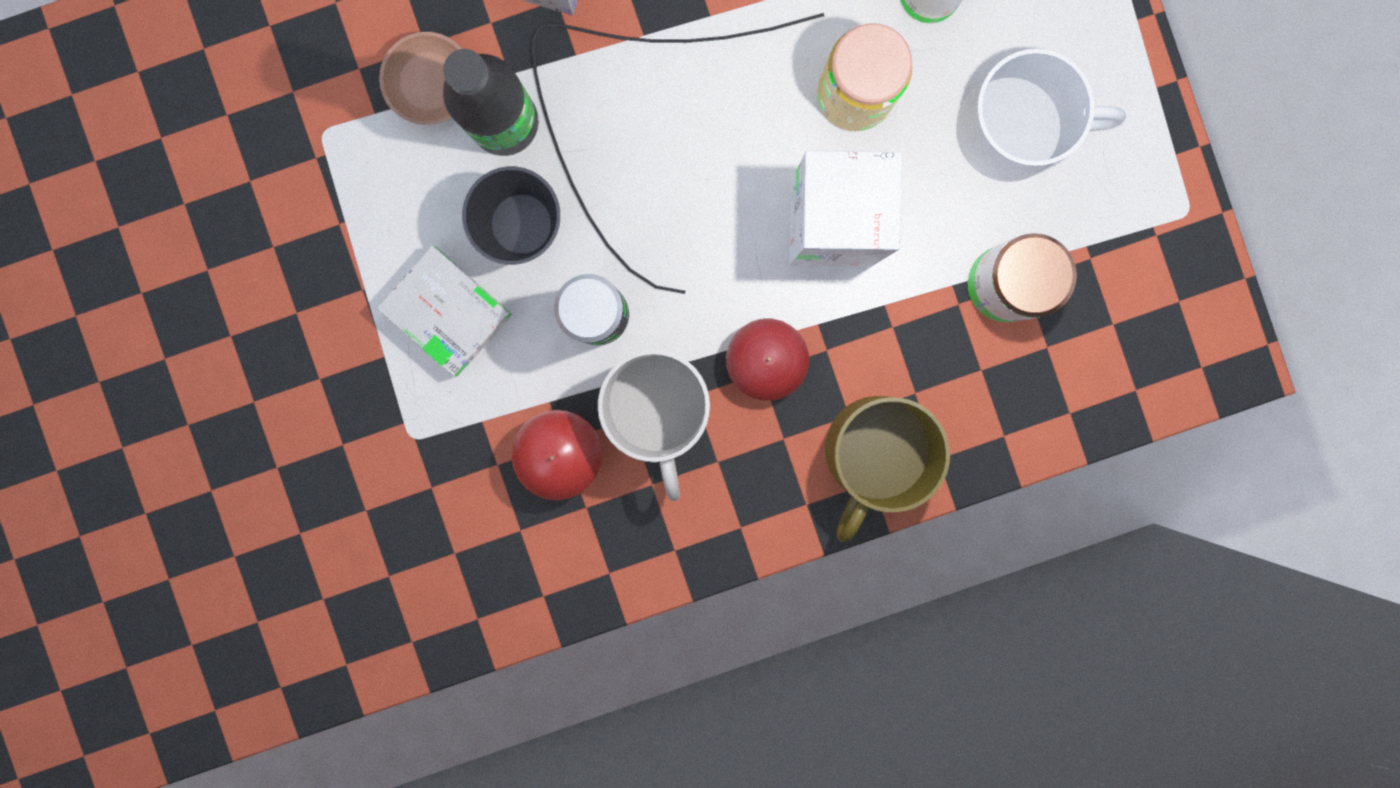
Input: I'd like to know which is nearer the camera: the spot at pixel (1229, 105) or the mug at pixel (654, 409).
Output: mug at pixel (654, 409)
Input: How far does the camera sit from the spot at pixel (943, 456)? Report lengths in meters.
Output: 1.29
Input: depth of the can at pixel (591, 310)
Report lengths in meters.
Output: 1.24
Input: how much further back is the spot at pixel (911, 540) compared to the bottle at pixel (489, 102)
Report lengths in meters.
Output: 0.86
Input: Please estimate how far the mug at pixel (654, 409) lies from the can at pixel (591, 310). Report lengths in meters.
Output: 0.16
Input: What's the depth to the spot at pixel (891, 450)? Report lengths in meters.
Output: 1.37
